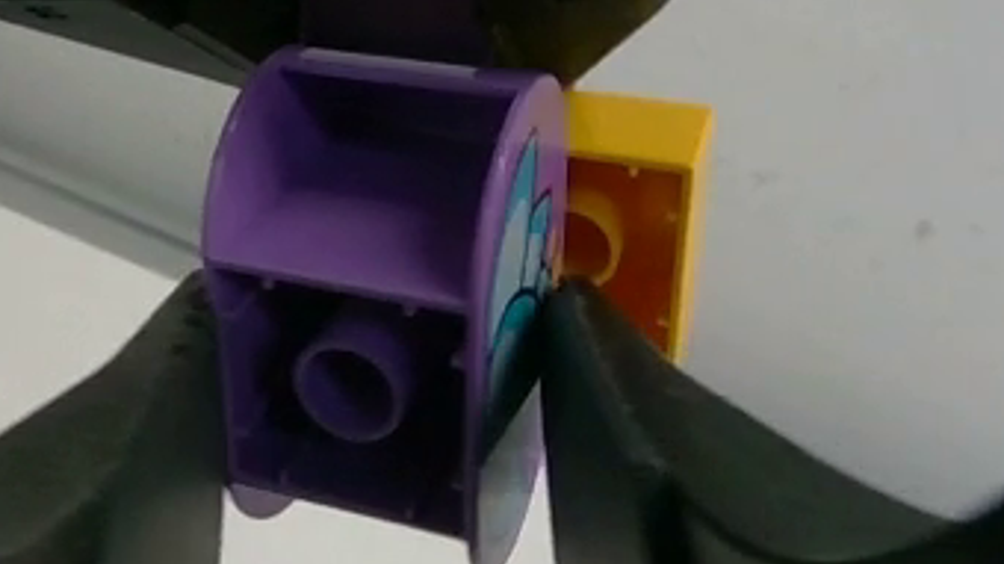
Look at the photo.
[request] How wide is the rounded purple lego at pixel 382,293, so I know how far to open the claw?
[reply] 37 millimeters
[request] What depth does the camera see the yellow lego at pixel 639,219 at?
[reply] 158 millimeters
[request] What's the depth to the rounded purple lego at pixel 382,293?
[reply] 113 millimeters
